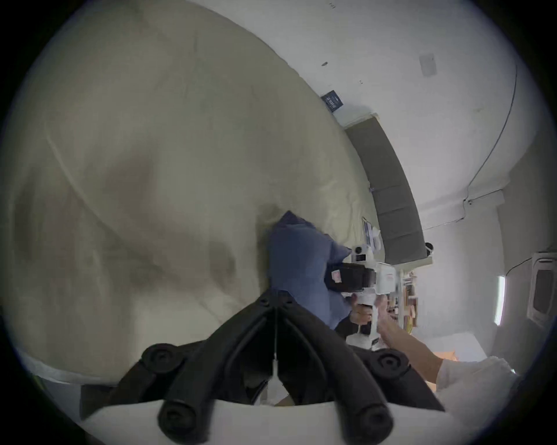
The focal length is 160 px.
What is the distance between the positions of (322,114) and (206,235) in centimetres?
82.6

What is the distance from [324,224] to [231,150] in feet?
0.751

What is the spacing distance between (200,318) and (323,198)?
0.323 metres

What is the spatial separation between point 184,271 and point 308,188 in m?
0.256

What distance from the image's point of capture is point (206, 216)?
13.7 cm

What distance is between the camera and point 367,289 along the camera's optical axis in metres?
0.285

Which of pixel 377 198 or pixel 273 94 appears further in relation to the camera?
pixel 377 198

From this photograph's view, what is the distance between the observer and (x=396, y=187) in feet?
2.850

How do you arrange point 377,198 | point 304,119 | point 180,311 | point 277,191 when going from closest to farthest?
point 180,311 → point 277,191 → point 304,119 → point 377,198

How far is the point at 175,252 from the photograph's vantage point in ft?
0.369

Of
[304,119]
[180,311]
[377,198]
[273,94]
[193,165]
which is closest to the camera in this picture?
[180,311]

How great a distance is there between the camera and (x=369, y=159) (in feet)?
3.290

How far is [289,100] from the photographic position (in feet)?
1.247

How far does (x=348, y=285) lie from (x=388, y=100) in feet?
4.952

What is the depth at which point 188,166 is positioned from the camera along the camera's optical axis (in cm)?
12.8

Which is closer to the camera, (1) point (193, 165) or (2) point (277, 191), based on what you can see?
(1) point (193, 165)

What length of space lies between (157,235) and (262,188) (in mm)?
133

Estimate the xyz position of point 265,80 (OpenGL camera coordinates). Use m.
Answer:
(-0.034, 0.354, -0.307)

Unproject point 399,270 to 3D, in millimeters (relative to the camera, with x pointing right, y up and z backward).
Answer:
(742, -289, -808)

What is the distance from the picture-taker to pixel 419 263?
0.730m

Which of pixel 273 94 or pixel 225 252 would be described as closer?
pixel 225 252

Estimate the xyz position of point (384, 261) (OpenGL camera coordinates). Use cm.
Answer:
(63.9, -23.4, -84.9)

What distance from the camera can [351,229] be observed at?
0.499 m
